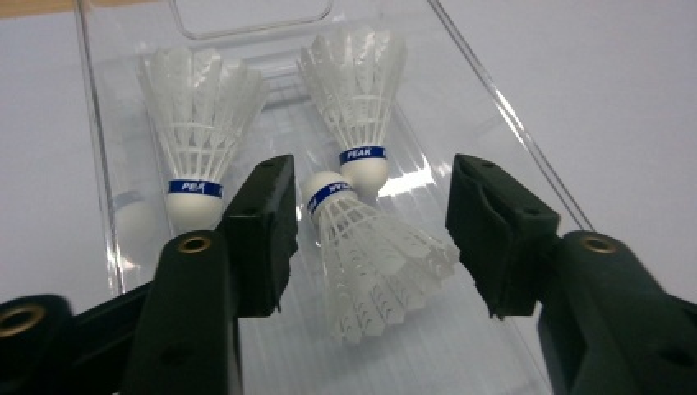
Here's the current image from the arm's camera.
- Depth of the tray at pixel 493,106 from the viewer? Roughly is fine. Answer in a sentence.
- The tray at pixel 493,106 appears at a camera distance of 253mm.
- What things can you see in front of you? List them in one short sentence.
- I can see three white shuttlecocks with blue bands, a clear plastic tray and my black gripper fingers.
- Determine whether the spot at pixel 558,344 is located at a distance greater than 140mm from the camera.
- Nope
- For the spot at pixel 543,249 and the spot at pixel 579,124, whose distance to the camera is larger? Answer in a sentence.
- Between the spot at pixel 543,249 and the spot at pixel 579,124, the one lying at greater depth is the spot at pixel 579,124.
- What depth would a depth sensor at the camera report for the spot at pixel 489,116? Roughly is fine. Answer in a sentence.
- The spot at pixel 489,116 is at a depth of 248mm.
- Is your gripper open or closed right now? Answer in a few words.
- It is open.
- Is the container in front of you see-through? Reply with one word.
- Yes
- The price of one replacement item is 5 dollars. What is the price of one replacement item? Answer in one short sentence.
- One replacement item costs 5 dollars.
